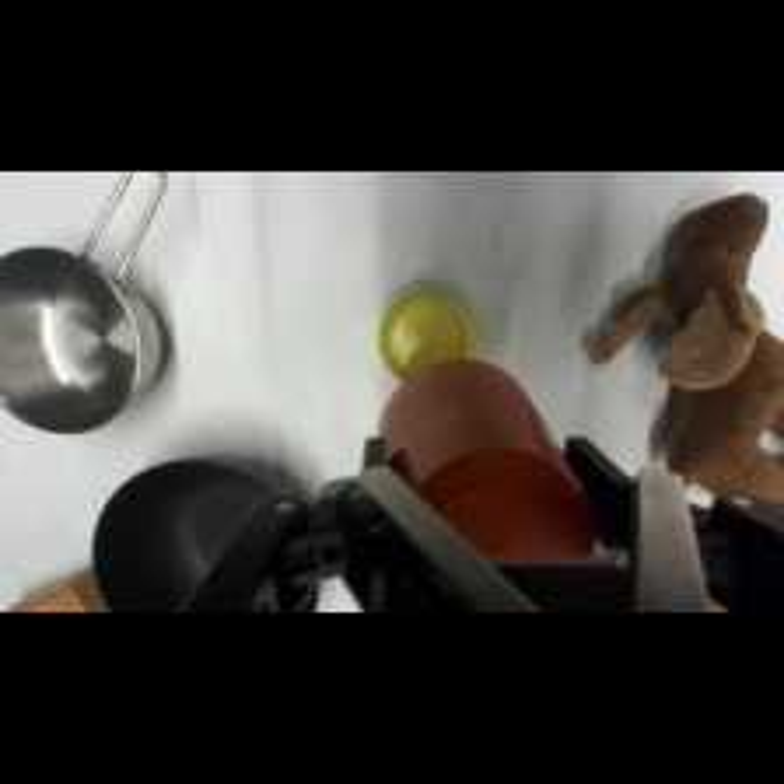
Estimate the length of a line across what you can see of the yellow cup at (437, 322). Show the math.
Real span ~ 5.7 cm
Edge pixels: (381, 340), (474, 311)
Span in pixels = sqrt((474 - 381)**2 + (340 - 311)**2) = 97 px
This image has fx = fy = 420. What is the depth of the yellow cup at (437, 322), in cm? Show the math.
Depth = focal length * real span / span in pixels = 420 * 5.7 / 97 = 24.7 cm
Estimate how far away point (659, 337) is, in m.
0.315
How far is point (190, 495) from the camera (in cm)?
36.2
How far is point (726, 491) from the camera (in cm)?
28.7
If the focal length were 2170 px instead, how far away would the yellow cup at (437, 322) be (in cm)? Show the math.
Depth = focal length * real span / span in pixels = 2170 * 5.7 / 97 = 127.5 cm
